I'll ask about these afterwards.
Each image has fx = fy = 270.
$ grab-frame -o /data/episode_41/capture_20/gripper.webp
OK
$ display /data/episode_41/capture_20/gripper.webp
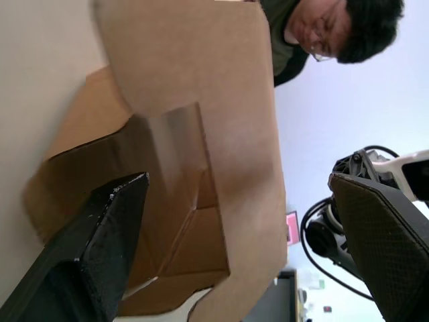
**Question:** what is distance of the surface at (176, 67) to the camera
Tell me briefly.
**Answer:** The surface at (176, 67) sits 7.1 cm from the camera.

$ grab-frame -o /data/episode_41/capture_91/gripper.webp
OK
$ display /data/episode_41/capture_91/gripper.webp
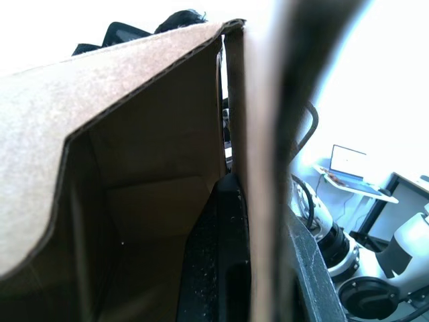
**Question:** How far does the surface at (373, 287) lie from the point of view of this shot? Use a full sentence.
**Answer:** From where the picture was taken, the surface at (373, 287) is about 28.6 cm away.

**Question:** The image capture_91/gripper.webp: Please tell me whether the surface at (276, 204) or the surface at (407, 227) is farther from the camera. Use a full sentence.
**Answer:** When the surface at (276, 204) and the surface at (407, 227) are compared by camera distance, the farther is the surface at (407, 227).

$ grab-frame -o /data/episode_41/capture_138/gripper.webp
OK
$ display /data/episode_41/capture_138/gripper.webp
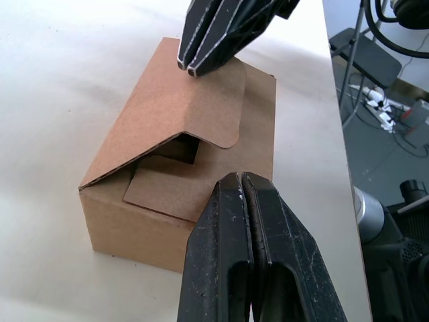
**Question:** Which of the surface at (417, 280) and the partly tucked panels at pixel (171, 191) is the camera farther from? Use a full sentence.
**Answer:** Of the surface at (417, 280) and the partly tucked panels at pixel (171, 191), the more distant from the viewpoint is the surface at (417, 280).

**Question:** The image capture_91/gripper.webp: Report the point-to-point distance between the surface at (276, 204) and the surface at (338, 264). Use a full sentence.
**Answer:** The actual distance between the surface at (276, 204) and the surface at (338, 264) is close to 28.9 cm.

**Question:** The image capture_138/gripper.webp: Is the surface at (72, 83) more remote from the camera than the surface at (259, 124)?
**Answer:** yes

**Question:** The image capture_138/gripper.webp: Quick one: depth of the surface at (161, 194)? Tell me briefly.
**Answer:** The surface at (161, 194) is at a depth of 9.3 cm.

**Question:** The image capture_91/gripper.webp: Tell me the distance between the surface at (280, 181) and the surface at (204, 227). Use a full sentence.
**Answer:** The distance separating the surface at (280, 181) and the surface at (204, 227) is roughly 2.3 cm.

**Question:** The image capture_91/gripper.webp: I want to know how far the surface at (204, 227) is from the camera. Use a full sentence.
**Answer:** The distance between the lens and the surface at (204, 227) is 6.9 cm.

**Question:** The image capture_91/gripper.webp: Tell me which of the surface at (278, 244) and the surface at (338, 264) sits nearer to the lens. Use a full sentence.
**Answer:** Of the surface at (278, 244) and the surface at (338, 264), the shallower in depth is the surface at (278, 244).

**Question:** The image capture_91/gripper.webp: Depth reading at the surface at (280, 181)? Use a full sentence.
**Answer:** Seen from the camera, the surface at (280, 181) lies at a depth of 6.1 cm.

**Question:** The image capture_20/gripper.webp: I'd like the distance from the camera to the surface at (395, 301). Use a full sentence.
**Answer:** The camera sees the surface at (395, 301) at a depth of 6.5 cm.

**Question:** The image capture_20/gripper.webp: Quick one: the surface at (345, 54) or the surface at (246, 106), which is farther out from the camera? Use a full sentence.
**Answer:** As for the surface at (246, 106) and the surface at (345, 54), the farther away is the surface at (345, 54).

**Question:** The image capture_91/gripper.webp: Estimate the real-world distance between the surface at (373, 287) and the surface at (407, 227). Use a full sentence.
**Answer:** The surface at (373, 287) and the surface at (407, 227) sit about 9.4 cm from each other.

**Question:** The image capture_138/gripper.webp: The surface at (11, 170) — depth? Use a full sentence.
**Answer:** The range from the camera to the surface at (11, 170) is 13.8 cm.

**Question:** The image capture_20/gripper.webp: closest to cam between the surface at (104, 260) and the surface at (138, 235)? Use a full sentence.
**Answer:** Of the surface at (104, 260) and the surface at (138, 235), the camera is closer to the surface at (104, 260).

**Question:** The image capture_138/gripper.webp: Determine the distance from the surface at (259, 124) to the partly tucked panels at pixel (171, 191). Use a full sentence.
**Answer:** The estimated distance from the partly tucked panels at pixel (171, 191) to the surface at (259, 124) is 6.4 cm.

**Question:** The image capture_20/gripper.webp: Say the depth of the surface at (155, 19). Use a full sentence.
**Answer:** The range from the camera to the surface at (155, 19) is 6.5 cm.

